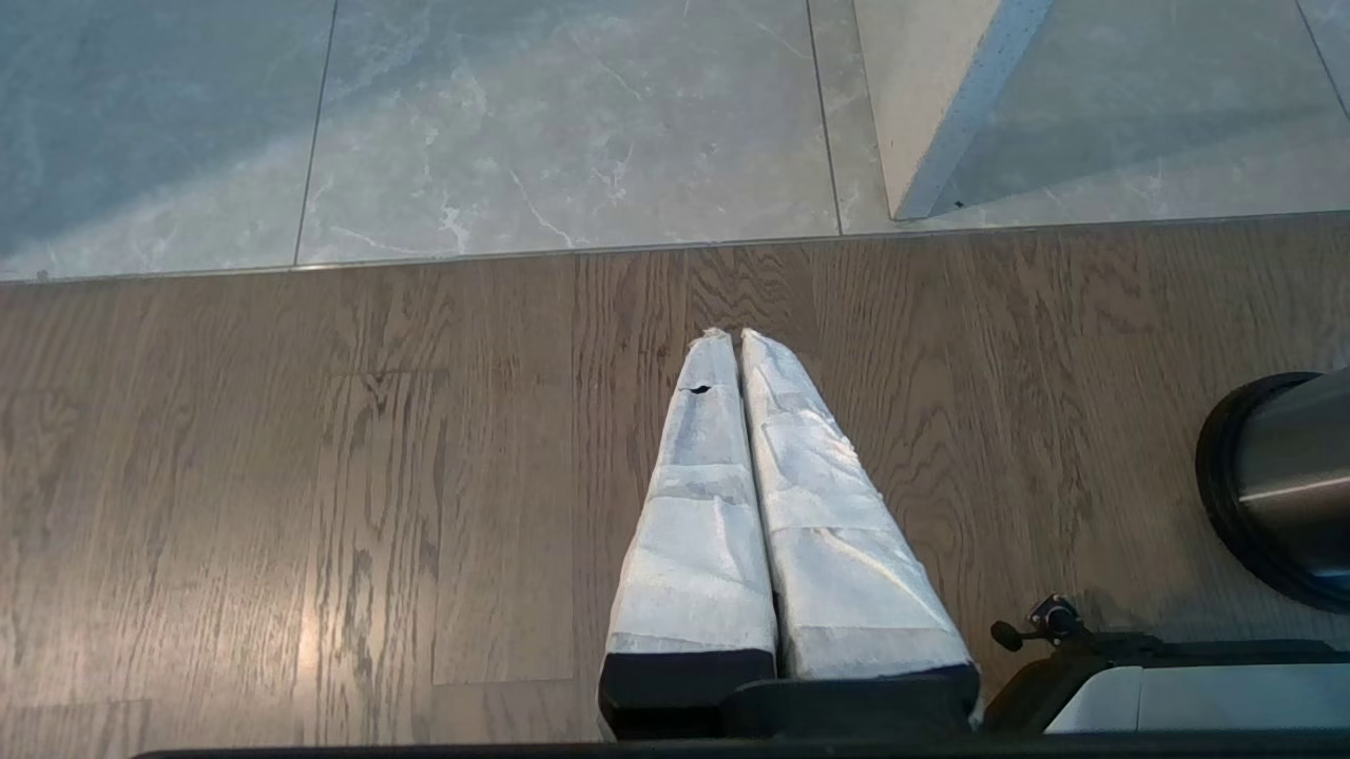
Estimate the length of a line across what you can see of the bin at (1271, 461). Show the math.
Real size ~ 20.9 cm
Edge pixels: (1271, 375), (1271, 587)
Size in the image = 587 - 375 = 212 px
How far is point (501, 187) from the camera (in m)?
0.797
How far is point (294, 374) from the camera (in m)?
0.726
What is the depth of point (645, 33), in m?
0.869
